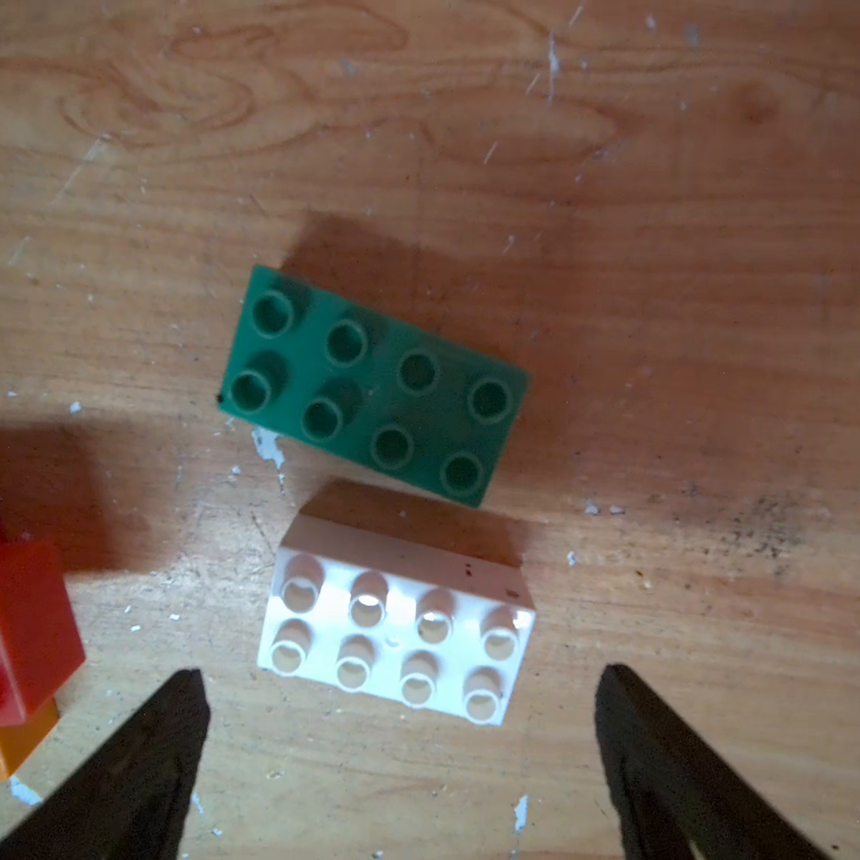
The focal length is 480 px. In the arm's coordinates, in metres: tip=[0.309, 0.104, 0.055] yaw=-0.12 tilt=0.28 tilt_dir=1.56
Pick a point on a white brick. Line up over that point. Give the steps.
White brick: at (401, 633)
Where the gripper would land: (411, 626)
Error right in the picture ≈ -0.003 m
Error up in the picture ≈ -0.002 m
Picture right, in the arm's axes = (cos(yaw), sin(yaw)) = (cos(-0.12), sin(-0.12)) = (0.993, -0.120)
Picture up, in the arm's axes = (-sin(yaw), cos(yaw)) = (0.120, 0.993)
Move = error right × picture right + error up × picture up = -0.003 × (0.993, -0.120) + (-0.002) × (0.120, 0.993) = (-0.003, -0.002) m
Goal = tip + move = (0.309, 0.104) + (-0.003, -0.002) = (0.306, 0.102) m
Distance to move = √((-0.003)² + (-0.002)²) = 0.004 m
Lined up to begin with (within 0.02 m)? 0.004 < 0.02, so yes
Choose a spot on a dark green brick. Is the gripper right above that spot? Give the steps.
Dark green brick: at (374, 388)
Where the gripper would land: (411, 626)
Error right in the picture ≈ -0.009 m
Error up in the picture ≈ 0.054 m
Picture right, in the arm's axes = (cos(yaw), sin(yaw)) = (cos(-0.12), sin(-0.12)) = (0.993, -0.120)
Picture up, in the arm's axes = (-sin(yaw), cos(yaw)) = (0.120, 0.993)
Move = error right × picture right + error up × picture up = -0.009 × (0.993, -0.120) + 0.054 × (0.120, 0.993) = (-0.002, 0.055) m
Goal = tip + move = (0.309, 0.104) + (-0.002, 0.055) = (0.307, 0.159) m
Distance to move = √((-0.002)² + 0.055²) = 0.055 m
Lined up (within 0.02 m)? 0.055 ≥ 0.02, so no
